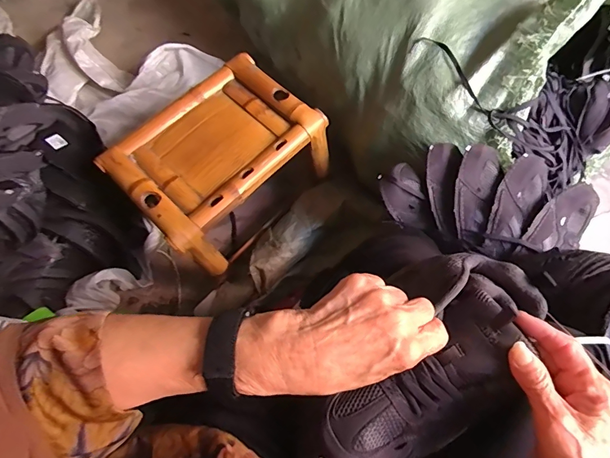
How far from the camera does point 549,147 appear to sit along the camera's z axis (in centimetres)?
64.5

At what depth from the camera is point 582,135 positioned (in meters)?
0.664

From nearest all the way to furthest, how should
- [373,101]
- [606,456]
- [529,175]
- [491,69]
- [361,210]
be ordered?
[606,456] → [529,175] → [491,69] → [373,101] → [361,210]

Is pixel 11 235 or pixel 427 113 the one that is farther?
pixel 11 235

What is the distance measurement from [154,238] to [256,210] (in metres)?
0.238

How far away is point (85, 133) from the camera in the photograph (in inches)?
34.59

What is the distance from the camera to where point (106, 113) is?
1.061 m

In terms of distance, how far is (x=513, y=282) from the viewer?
14.02 inches

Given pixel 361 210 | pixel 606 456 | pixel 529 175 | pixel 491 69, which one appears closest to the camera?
pixel 606 456

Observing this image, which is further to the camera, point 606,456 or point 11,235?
point 11,235

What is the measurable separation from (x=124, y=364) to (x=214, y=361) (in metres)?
0.063

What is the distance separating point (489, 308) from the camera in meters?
0.329

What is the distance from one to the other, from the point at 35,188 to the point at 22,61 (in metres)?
0.497

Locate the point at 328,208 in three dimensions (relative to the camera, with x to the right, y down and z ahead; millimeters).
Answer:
(54, -44, 868)

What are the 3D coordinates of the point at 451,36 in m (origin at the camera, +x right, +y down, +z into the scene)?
(0.254, -0.333, 0.671)

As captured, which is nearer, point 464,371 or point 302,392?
point 302,392

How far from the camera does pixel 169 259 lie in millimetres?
952

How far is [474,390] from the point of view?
32.0 cm

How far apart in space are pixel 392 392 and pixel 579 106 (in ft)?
2.093

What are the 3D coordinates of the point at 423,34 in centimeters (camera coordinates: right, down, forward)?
(20.7, -33.7, 67.5)

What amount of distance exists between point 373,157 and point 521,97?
27.5cm

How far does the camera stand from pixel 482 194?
0.582m

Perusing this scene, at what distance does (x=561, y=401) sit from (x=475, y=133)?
1.556 ft
